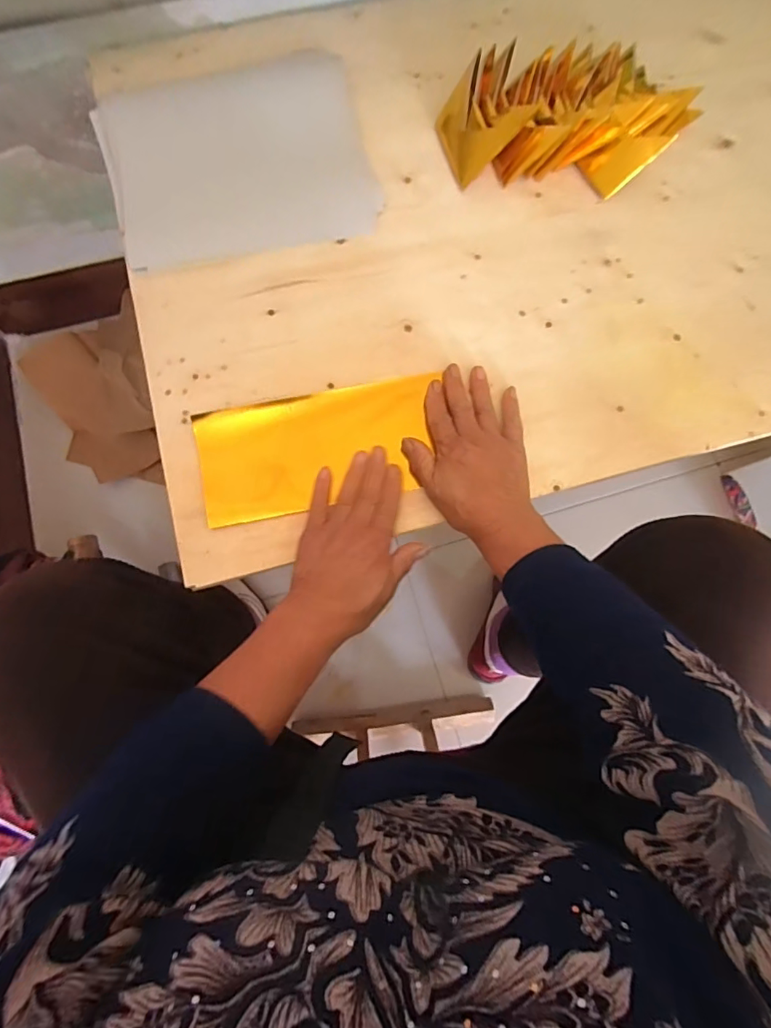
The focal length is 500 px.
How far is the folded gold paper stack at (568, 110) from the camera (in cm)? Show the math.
Edges: (445, 102), (692, 122)
Real size ≈ 25.8 cm
Apparent size = sqrt((692 - 445)^2 + (122 - 102)^2) = 248 px
Distance = focal length * real size / apparent size = 500 * 25.8 / 248 = 52.0 cm
